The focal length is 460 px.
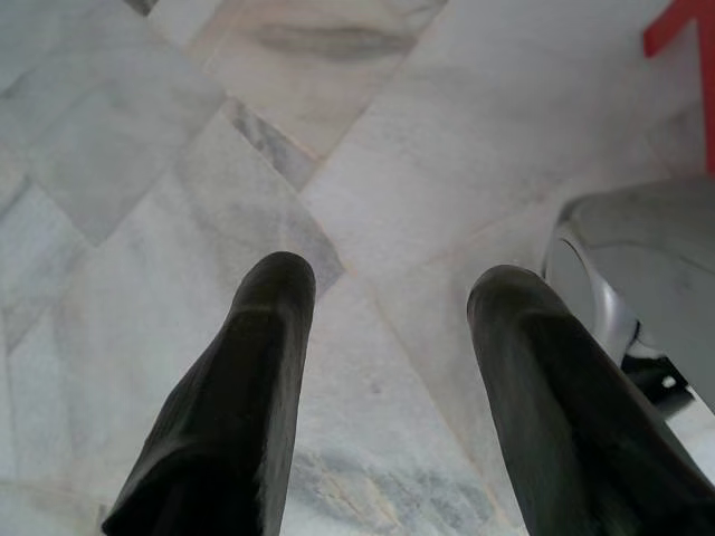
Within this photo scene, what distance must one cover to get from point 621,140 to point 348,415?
0.488 metres

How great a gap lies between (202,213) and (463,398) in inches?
17.62

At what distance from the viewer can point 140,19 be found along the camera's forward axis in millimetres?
805

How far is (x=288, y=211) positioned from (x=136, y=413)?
36.2cm

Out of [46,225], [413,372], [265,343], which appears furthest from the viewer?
[46,225]

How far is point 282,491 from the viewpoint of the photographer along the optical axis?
7.5 centimetres

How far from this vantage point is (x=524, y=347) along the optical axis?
0.240ft

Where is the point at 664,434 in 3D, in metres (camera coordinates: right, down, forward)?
(0.040, 0.022, 0.061)

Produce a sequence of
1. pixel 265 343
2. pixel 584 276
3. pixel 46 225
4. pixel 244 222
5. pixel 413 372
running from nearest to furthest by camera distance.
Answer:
pixel 265 343 < pixel 584 276 < pixel 413 372 < pixel 244 222 < pixel 46 225

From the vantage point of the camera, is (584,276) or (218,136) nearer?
(584,276)

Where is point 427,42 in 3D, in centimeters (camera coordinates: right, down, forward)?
(9.3, -32.2, 64.2)

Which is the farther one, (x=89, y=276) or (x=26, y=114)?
(x=26, y=114)

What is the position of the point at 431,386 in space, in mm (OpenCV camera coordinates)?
(87, 144, 567)

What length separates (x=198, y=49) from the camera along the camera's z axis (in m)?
0.743

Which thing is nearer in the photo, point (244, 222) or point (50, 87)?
point (244, 222)

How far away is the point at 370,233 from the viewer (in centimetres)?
61.5

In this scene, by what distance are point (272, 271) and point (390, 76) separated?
62.1 cm

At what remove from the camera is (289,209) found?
64.5cm

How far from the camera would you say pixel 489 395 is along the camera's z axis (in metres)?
0.090

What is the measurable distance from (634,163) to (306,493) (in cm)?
57.9

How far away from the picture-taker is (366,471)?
0.568m

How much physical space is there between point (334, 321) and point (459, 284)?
6.66 inches

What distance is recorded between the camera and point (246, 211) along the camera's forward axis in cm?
66.0
